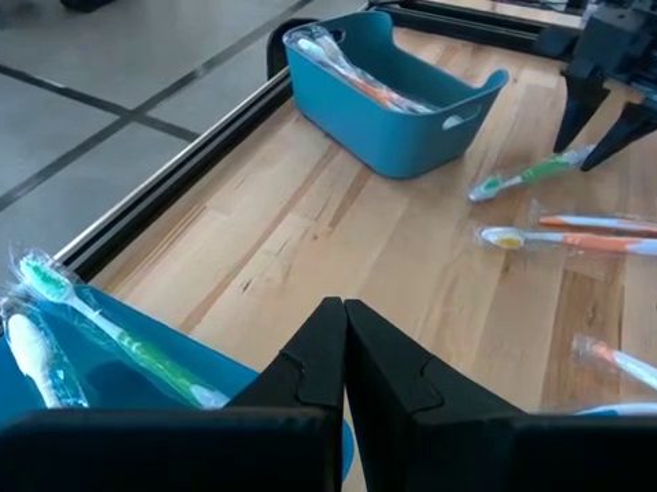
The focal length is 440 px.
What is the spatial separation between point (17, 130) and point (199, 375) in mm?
2246

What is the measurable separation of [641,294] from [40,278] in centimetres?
40.9

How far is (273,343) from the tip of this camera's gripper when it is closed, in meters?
0.20

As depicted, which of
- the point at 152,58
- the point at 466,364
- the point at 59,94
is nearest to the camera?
the point at 466,364

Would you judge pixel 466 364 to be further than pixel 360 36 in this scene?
No

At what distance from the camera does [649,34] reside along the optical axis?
346mm

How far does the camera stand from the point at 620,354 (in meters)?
0.29

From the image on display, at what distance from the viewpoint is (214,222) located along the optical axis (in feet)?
1.24

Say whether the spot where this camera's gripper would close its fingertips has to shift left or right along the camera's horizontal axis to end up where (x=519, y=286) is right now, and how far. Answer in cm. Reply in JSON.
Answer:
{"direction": "right", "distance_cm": 14.1}

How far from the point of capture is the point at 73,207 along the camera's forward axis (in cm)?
159.2

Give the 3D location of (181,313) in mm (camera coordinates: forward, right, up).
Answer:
(312, -106, -49)

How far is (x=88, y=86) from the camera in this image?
2.23 metres

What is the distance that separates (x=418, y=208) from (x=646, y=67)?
21.4cm

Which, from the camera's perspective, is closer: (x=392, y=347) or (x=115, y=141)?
(x=392, y=347)

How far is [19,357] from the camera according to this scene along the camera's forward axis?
19.6 cm

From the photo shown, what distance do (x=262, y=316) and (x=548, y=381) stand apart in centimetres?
19.4

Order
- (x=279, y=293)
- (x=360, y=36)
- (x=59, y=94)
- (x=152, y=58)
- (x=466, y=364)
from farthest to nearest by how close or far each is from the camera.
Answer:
1. (x=152, y=58)
2. (x=59, y=94)
3. (x=360, y=36)
4. (x=279, y=293)
5. (x=466, y=364)

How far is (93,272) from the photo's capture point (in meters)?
0.33

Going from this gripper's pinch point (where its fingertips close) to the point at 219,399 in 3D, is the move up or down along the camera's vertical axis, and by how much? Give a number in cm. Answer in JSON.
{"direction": "down", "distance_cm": 6.2}

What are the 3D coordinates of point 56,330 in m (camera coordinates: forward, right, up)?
(0.214, -0.137, -0.042)

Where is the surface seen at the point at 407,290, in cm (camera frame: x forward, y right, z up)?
(33.8, 5.8, -3.4)

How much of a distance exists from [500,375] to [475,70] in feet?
1.46

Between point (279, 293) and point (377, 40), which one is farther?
point (377, 40)

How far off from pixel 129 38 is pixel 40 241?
1.74m

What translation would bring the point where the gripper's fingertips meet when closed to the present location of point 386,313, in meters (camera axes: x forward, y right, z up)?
(0.212, 0.038, -0.029)

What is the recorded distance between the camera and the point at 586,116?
44.4 cm

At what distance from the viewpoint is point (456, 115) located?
38.8 centimetres
